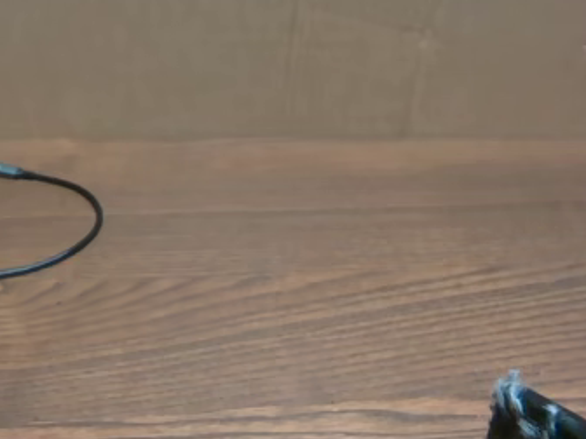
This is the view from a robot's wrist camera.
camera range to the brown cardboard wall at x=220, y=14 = 55.9 cm
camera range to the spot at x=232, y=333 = 35.8 cm
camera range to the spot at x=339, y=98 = 63.1 cm
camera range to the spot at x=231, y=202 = 50.2 cm
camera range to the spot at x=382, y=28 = 60.5 cm
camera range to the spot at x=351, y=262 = 44.3 cm
